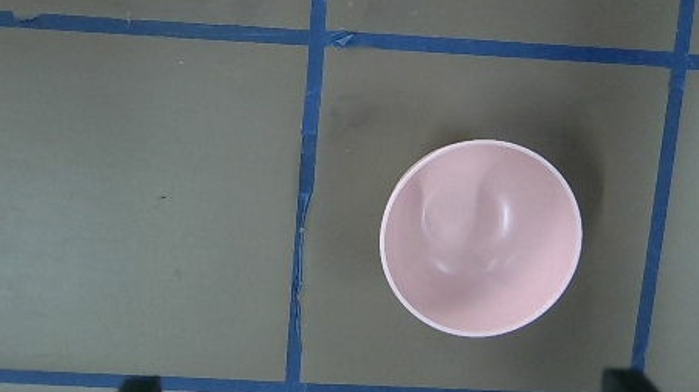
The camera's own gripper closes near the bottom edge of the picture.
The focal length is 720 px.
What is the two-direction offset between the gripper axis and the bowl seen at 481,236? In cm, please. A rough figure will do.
Right: 9 centimeters and down: 4 centimeters
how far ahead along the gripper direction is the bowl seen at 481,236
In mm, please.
~312 millimeters
